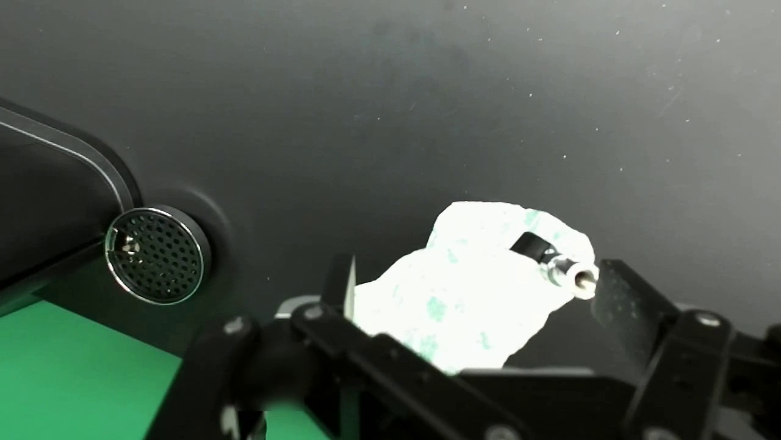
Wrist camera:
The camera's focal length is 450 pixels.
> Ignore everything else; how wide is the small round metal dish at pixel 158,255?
My estimate is 3.7 in.
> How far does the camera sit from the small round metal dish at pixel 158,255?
15.5 in.
